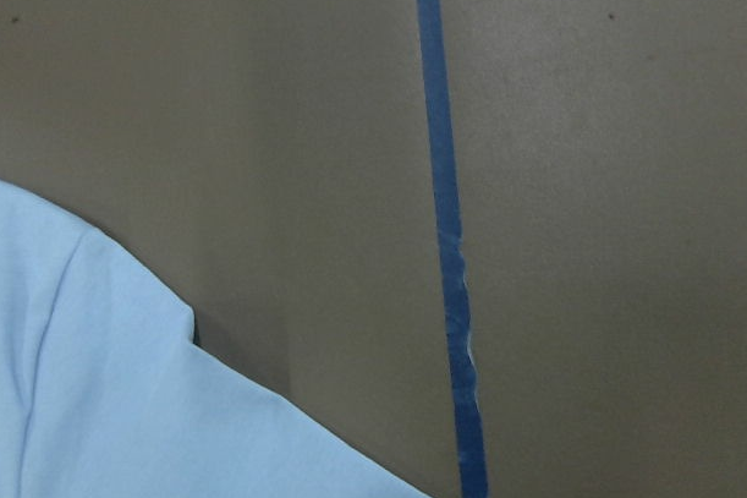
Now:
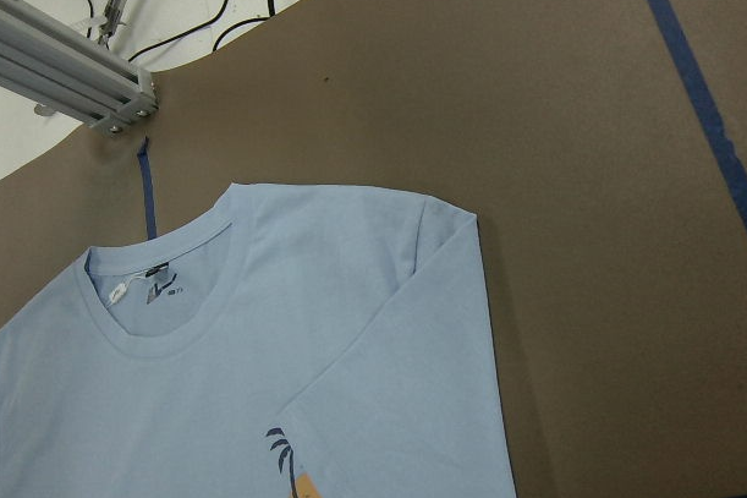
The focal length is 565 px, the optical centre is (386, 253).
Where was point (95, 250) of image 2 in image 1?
out of view
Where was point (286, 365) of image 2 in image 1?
out of view
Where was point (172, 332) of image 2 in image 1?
out of view
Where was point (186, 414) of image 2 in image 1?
out of view
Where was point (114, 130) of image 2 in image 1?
out of view
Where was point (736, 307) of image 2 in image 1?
[414, 476]
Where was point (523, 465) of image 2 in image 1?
out of view
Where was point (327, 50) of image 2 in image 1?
out of view
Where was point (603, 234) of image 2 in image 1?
[292, 339]
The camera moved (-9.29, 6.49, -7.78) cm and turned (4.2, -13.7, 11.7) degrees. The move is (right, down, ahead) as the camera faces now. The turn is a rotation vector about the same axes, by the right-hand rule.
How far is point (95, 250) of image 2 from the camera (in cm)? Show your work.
Same point in image 1: out of view, so can't triangulate
Depth ≈ 49.6 cm
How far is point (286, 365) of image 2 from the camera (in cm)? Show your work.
Same point in image 1: out of view, so can't triangulate
Depth ≈ 38.5 cm
